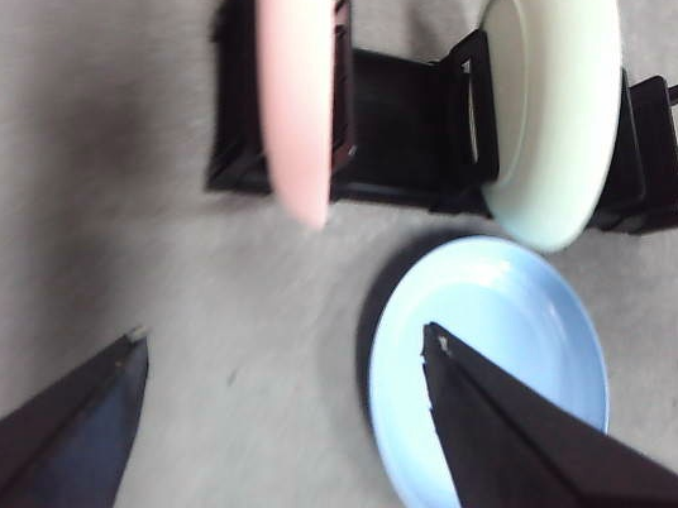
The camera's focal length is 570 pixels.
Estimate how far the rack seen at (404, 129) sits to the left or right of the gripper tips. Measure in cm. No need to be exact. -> right by 9
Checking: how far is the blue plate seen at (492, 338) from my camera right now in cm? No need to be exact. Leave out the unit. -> 42
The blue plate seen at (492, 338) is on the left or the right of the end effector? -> right
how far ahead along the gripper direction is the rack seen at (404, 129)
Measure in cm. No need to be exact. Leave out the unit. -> 32
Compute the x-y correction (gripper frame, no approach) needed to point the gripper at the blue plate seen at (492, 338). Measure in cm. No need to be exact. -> right by 15; down by 17
